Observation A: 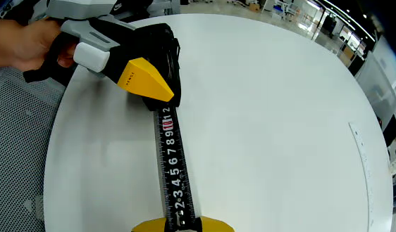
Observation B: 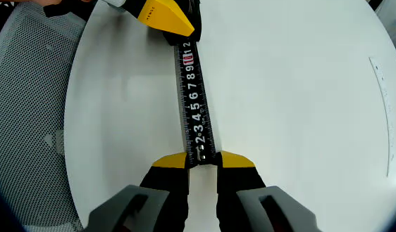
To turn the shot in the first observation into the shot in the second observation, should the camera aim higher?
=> No
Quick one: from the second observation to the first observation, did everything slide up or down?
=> Down
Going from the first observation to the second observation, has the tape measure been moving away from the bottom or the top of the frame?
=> The bottom
